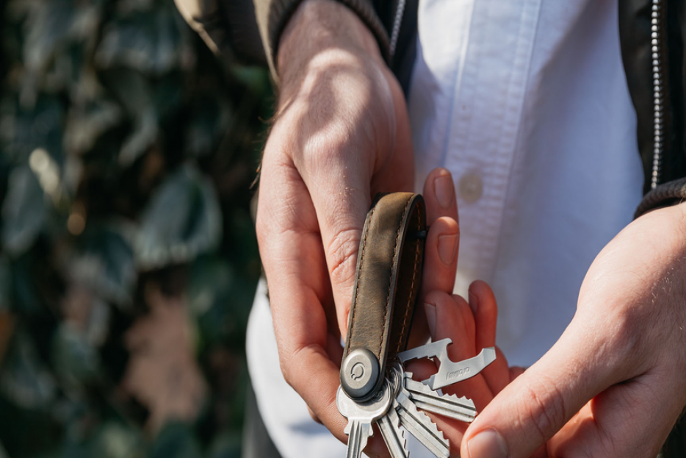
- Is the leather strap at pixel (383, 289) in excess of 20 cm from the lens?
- yes
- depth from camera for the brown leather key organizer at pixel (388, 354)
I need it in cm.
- 38.1 cm
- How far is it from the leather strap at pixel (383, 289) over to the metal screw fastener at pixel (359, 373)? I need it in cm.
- 3.6 cm
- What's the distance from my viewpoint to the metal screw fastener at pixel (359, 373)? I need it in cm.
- 37.0 cm
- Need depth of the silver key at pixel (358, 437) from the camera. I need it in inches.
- 14.7 in
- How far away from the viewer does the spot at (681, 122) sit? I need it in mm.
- 426 mm
